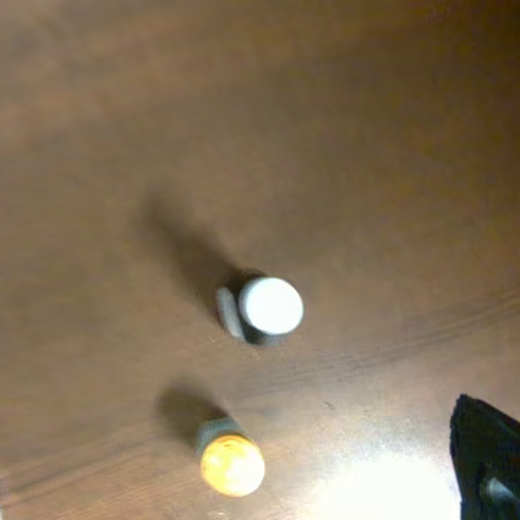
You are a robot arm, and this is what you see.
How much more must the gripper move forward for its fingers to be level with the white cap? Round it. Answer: About 6 inches.
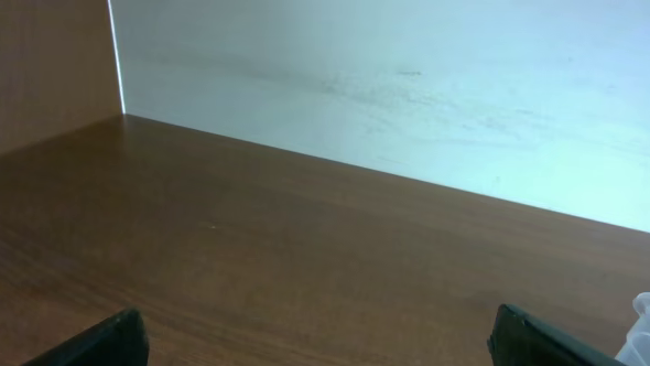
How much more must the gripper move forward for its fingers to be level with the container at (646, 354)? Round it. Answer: About 4 inches.
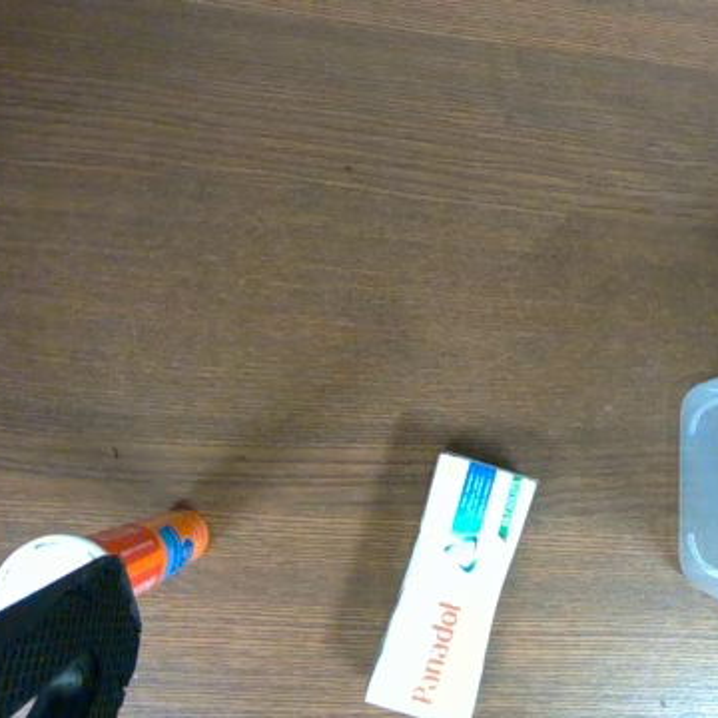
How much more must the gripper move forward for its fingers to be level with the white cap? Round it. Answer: About 3 inches.
